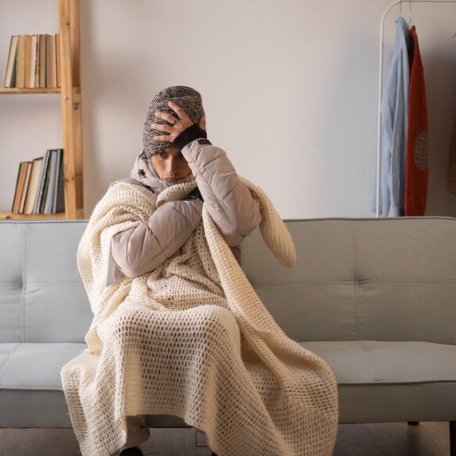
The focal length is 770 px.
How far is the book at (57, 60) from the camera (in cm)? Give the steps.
Edges: (57, 33), (57, 87)
Actual span ≈ 22.0 cm
Apparent span = 87 - 33 = 54 px
Depth = focal length · actual span / apparent span = 770 · 22.0 / 54 = 313.7 cm
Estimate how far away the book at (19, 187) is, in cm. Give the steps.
Edges: (26, 161), (16, 213)
Actual span ≈ 22.4 cm
Apparent span = √((26 - 16)² + (213 - 161)²) = 53 px
Depth = focal length · actual span / apparent span = 770 · 22.4 / 53 = 325.4 cm
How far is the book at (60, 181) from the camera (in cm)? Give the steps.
Edges: (60, 149), (60, 213)
Actual span ≈ 26.8 cm
Apparent span = 213 - 149 = 64 px
Depth = focal length · actual span / apparent span = 770 · 26.8 / 64 = 322.4 cm
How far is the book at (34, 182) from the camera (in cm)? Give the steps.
Edges: (39, 157), (28, 214)
Actual span ≈ 24.0 cm
Apparent span = √((39 - 28)² + (214 - 157)²) = 58 px
Depth = focal length · actual span / apparent span = 770 · 24.0 / 58 = 318.6 cm
